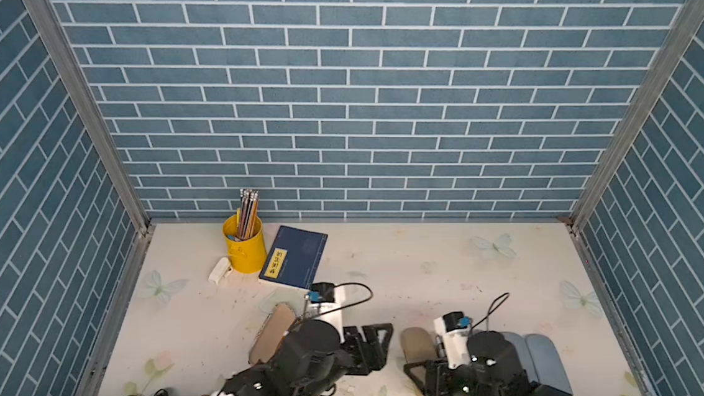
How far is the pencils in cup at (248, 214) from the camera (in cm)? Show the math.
Edges: (247, 241), (249, 188)
Real size ≈ 12.5 cm
Apparent size = √((249 − 247)² + (241 − 188)²) = 53 px
Focal length ≈ 460 px
Depth = focal length × real size ÷ apparent size = 460 × 12.5 ÷ 53 = 108.5 cm
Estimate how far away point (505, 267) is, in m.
1.152
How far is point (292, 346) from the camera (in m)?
0.557
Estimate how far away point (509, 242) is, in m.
1.194
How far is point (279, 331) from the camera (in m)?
1.001
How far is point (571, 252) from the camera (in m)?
1.183
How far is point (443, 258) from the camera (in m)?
1.152
